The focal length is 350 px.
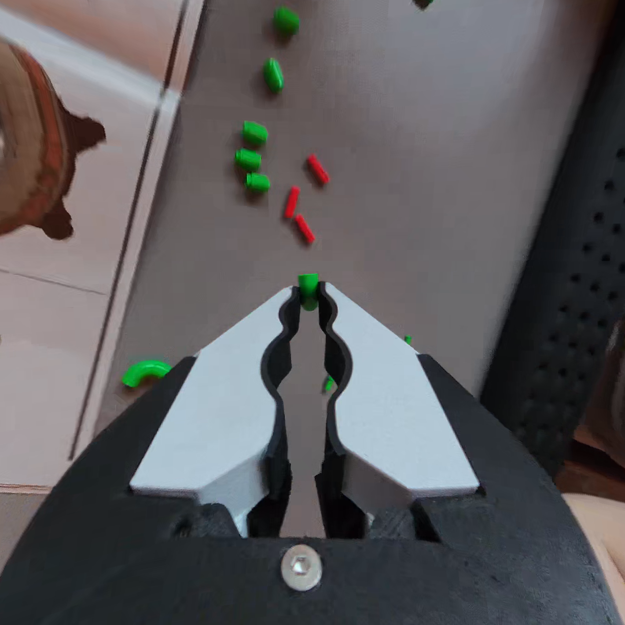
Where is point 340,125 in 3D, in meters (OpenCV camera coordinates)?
(0.015, -0.098, 0.189)

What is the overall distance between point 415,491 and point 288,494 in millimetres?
176

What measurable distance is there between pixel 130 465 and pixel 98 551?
15 millimetres

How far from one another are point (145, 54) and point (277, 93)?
2.29 inches

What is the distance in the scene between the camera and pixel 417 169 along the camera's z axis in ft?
0.688

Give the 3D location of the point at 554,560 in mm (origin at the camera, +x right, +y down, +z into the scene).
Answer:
(37, 38, 53)

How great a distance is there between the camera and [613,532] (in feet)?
0.730

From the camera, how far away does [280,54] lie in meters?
0.172

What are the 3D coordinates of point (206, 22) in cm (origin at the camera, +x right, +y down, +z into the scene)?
(-4.7, -12.8, 15.9)

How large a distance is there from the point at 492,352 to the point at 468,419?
207mm

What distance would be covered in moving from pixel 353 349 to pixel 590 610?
0.064 m

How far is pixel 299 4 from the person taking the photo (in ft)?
0.563

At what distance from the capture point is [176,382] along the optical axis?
0.087 metres

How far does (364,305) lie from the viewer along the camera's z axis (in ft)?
0.699

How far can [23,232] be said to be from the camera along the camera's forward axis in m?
0.145

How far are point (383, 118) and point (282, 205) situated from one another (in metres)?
0.075

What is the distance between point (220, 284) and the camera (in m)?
0.180

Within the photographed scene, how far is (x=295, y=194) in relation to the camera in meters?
0.182
